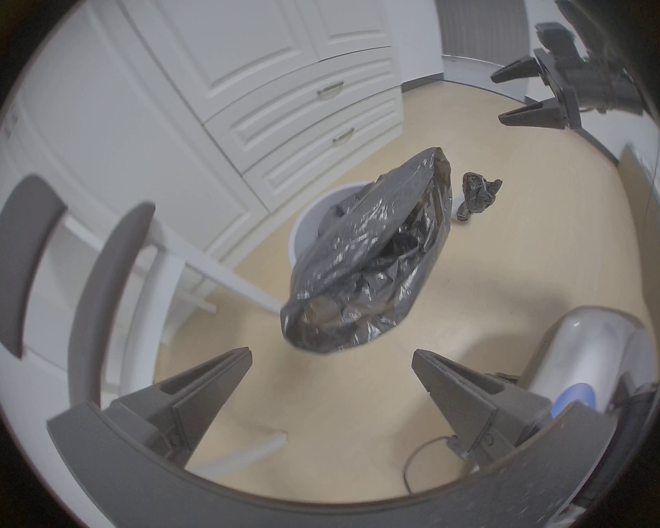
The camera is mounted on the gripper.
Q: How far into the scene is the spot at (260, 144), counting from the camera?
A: 447 millimeters
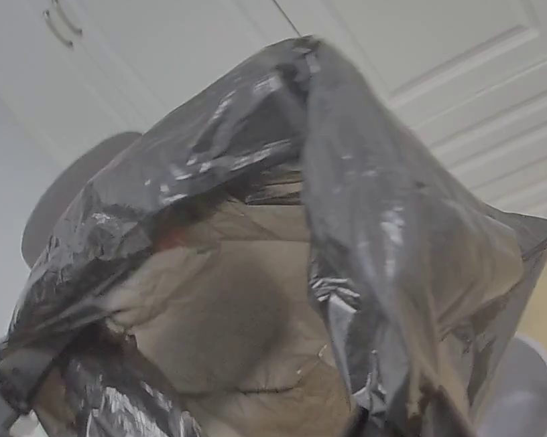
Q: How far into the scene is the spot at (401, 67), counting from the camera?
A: 520 millimeters
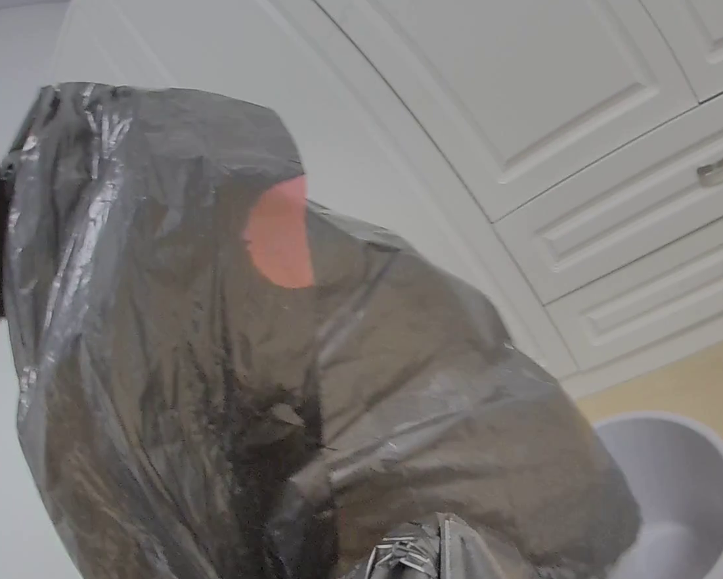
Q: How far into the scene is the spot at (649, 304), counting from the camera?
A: 487 millimeters
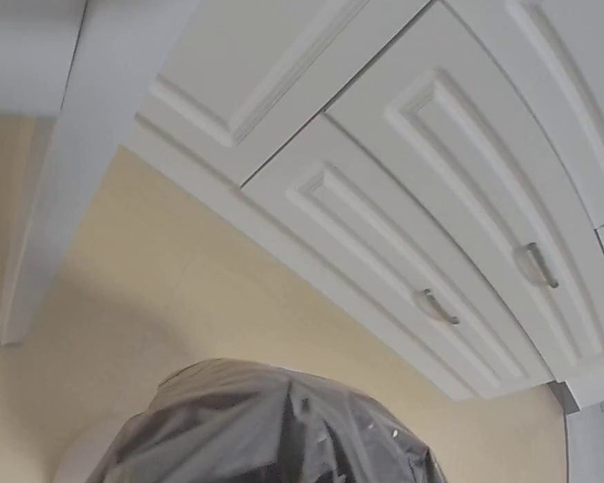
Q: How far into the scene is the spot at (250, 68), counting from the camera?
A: 411 millimeters
